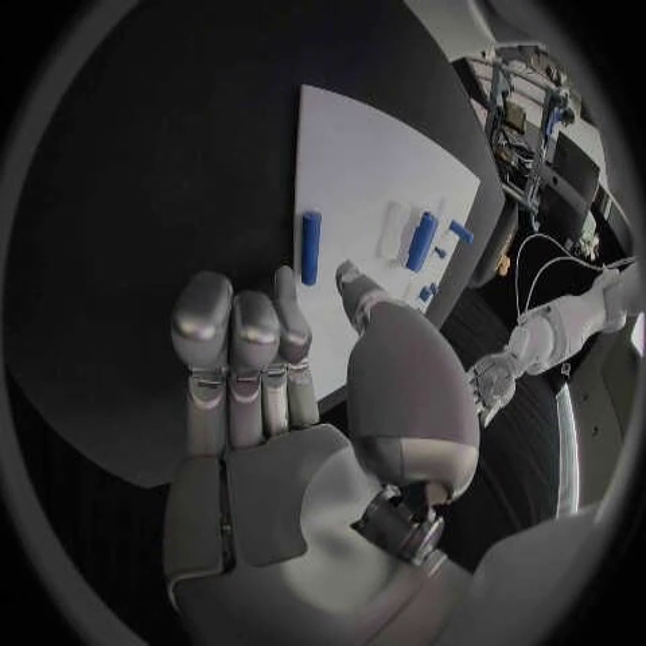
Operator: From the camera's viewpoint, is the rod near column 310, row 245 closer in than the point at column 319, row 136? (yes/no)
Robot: no
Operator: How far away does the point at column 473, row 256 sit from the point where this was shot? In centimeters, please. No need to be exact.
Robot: Around 47 cm.
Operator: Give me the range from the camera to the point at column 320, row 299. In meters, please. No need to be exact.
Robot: Around 0.21 m.
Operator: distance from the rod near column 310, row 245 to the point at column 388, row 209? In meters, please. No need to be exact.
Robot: Approximately 0.10 m.
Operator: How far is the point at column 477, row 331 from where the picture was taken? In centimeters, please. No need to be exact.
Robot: About 142 cm from the camera.
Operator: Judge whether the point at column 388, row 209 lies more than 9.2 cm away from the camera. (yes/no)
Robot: yes
